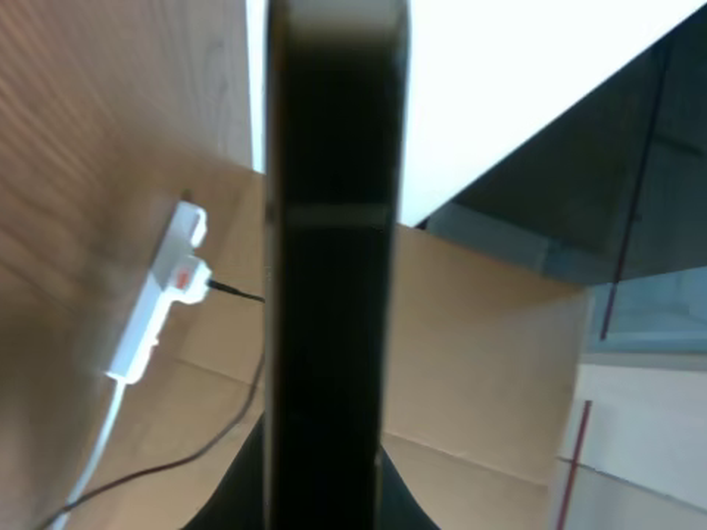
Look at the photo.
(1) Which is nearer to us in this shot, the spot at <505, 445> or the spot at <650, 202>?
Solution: The spot at <505, 445>
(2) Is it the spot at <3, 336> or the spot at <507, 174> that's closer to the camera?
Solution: The spot at <3, 336>
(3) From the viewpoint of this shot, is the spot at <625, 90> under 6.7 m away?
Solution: Yes
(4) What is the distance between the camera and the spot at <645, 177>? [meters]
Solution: 2.84 m
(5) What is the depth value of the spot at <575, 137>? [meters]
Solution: 2.86 m
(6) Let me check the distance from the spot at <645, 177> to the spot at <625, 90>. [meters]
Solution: 0.57 m
